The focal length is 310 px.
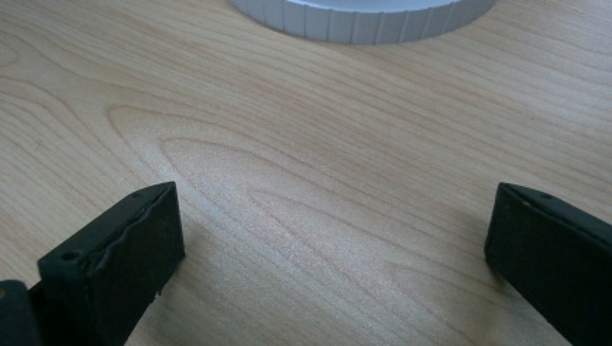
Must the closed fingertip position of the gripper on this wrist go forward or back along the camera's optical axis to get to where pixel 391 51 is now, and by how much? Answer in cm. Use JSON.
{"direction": "forward", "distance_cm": 2.1}

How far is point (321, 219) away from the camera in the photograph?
9.9 centimetres

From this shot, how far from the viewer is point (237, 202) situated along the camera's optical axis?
10.2 cm

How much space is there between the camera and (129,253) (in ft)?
0.200

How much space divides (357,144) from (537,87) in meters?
0.079

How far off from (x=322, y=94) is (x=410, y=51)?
1.78 inches

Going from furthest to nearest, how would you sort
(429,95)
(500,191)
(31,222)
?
(429,95)
(31,222)
(500,191)

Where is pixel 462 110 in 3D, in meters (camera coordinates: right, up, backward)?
(0.060, 0.024, -0.119)

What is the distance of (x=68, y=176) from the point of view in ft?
0.350

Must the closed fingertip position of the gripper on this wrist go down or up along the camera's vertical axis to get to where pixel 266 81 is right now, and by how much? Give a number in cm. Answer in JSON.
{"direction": "up", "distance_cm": 4.3}

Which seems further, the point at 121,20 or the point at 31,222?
the point at 121,20

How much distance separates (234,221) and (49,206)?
0.201 ft

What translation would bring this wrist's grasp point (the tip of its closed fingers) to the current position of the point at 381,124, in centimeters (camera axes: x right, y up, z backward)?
(1.9, 2.4, -0.3)

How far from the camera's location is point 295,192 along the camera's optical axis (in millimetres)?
103

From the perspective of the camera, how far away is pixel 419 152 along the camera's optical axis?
0.110 metres

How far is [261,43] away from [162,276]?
0.338ft

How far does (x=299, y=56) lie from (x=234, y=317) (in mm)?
102

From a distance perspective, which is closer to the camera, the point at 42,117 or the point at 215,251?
the point at 215,251

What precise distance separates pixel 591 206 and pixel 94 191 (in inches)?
6.40

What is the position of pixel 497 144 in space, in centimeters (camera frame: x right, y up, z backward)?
(6.8, 1.0, -11.1)

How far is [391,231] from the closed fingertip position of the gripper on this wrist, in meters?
0.026

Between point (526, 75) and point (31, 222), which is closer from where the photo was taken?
point (31, 222)

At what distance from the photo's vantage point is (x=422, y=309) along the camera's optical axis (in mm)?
87

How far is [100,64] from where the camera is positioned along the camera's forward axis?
0.431 feet

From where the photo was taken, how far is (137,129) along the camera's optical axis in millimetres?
116

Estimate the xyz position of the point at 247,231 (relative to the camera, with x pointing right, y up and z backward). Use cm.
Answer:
(-1.8, -1.8, -9.7)

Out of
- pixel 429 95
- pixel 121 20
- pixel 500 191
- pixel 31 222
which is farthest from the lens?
pixel 121 20
